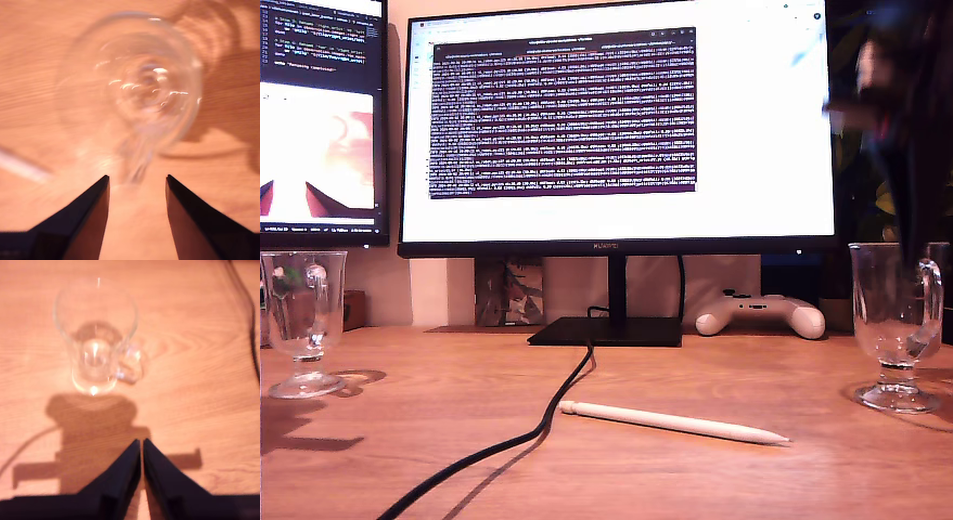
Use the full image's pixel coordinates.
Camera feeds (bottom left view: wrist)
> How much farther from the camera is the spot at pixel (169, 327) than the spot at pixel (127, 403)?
4.7 centimetres
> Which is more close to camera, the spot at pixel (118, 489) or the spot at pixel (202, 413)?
the spot at pixel (118, 489)
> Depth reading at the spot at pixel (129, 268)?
35.7 centimetres
